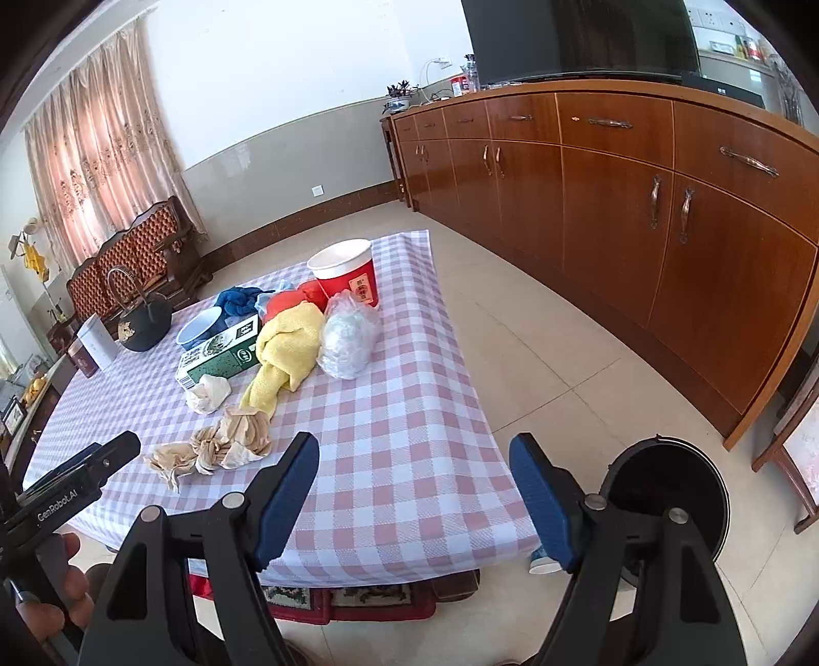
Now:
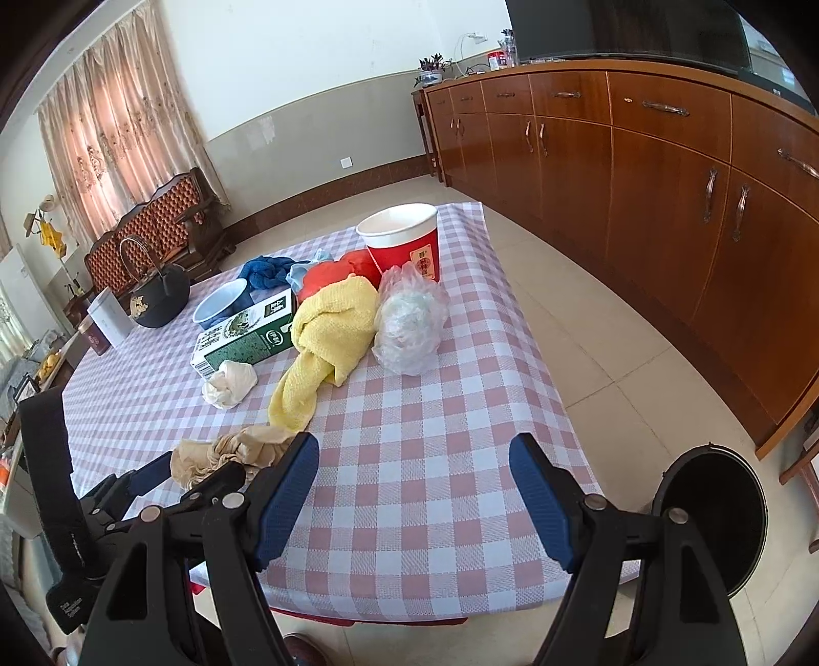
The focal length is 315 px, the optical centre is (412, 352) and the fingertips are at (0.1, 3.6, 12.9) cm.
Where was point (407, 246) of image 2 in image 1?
[347, 276]
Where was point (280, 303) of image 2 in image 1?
[248, 326]
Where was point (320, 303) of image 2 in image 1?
[277, 325]
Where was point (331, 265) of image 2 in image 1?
[288, 293]
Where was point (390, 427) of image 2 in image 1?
[330, 419]
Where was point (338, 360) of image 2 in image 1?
[292, 370]
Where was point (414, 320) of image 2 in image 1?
[346, 335]
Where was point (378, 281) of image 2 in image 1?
[324, 305]
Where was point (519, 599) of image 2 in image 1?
[427, 551]
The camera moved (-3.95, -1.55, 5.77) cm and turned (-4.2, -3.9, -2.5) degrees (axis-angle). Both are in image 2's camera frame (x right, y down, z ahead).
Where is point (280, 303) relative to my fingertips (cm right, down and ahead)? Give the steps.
Match in image 1: (248, 326)
Lens distortion: too large to triangulate
Depth ≈ 29.7 cm
Right of the camera ≈ -13.5 cm
Down from the camera ≈ -5.0 cm
From the fingertips = (right, down, depth) - fingertips = (-13.5, -5.0, 29.7) - (0.1, 3.6, 12.9) = (-13.6, -8.6, 16.8) cm
Between the fingers? no
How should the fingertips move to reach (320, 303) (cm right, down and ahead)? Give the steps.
Match in image 1: (277, 325)
Lens distortion: too large to triangulate
Depth ≈ 23.6 cm
Right of the camera ≈ -7.2 cm
Down from the camera ≈ -3.9 cm
From the fingertips = (right, down, depth) - fingertips = (-7.2, -3.9, 23.6) - (0.1, 3.6, 12.9) = (-7.3, -7.5, 10.7) cm
Between the fingers? no
